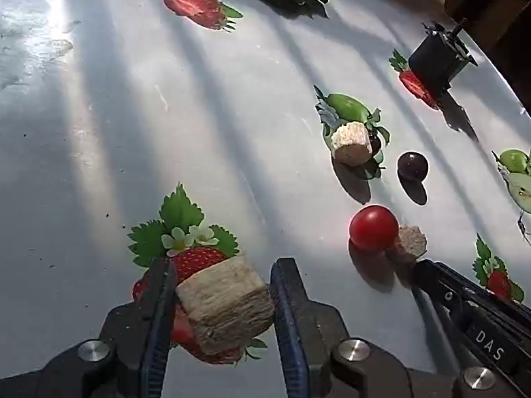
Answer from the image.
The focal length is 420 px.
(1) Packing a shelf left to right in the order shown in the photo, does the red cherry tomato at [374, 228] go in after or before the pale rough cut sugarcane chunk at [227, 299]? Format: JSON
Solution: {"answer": "after"}
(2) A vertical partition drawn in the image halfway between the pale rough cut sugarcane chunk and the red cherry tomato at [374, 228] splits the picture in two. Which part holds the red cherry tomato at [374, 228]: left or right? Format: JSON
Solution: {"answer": "right"}
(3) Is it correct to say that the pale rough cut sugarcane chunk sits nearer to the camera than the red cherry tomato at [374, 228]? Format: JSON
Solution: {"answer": "yes"}
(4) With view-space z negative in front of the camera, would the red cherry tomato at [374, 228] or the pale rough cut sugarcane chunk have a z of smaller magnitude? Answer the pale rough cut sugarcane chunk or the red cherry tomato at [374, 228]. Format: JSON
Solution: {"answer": "the pale rough cut sugarcane chunk"}
